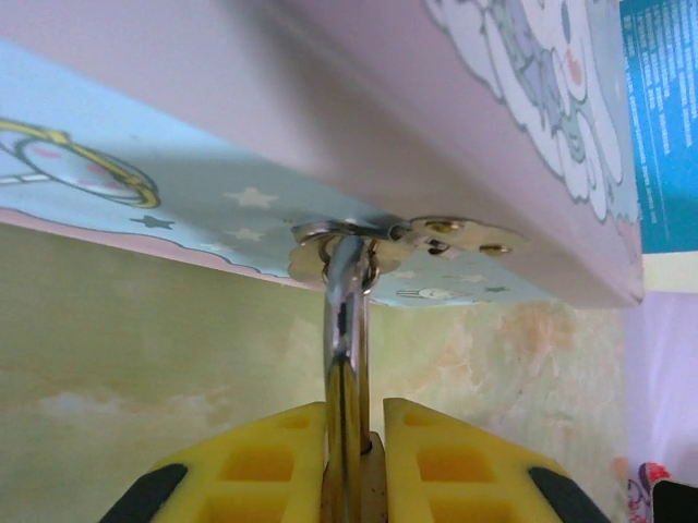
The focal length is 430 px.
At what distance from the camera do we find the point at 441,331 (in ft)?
0.619

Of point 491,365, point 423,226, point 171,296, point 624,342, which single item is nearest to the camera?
point 423,226

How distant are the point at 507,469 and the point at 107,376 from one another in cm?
7.7

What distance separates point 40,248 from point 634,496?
26.50 inches

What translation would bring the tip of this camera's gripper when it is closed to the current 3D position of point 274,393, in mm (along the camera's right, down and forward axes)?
(-22, 7, 23)

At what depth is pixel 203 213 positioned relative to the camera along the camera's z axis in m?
0.068

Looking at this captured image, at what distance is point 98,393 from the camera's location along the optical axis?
3.35 inches

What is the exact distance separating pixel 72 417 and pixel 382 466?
6.0 cm

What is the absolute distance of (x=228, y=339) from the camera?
108 millimetres

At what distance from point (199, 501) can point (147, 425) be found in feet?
0.139

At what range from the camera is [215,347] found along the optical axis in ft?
0.346

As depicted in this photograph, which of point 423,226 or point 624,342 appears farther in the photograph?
point 624,342

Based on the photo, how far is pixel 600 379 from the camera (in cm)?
41.0

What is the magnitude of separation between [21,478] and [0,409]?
13 millimetres

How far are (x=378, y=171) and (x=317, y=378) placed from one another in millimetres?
92

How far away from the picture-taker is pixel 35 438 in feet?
0.252

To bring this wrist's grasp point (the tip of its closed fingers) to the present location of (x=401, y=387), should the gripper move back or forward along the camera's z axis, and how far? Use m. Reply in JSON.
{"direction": "forward", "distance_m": 0.068}

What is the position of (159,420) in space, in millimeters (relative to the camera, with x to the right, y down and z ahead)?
(-42, 35, 94)

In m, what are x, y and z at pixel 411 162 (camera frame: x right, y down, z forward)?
(0.007, -0.012, 0.050)

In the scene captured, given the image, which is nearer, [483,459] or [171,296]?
[483,459]

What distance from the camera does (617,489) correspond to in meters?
0.434

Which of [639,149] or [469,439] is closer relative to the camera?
[469,439]

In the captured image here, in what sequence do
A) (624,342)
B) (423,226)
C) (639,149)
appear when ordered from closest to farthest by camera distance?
(423,226) < (639,149) < (624,342)

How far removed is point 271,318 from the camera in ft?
0.391

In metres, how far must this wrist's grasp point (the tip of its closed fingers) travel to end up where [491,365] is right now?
0.152

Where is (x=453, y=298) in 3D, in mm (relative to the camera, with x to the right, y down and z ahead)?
(32, 11, 133)

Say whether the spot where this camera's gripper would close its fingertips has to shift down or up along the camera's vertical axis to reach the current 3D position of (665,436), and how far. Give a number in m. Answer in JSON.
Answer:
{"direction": "down", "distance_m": 0.185}
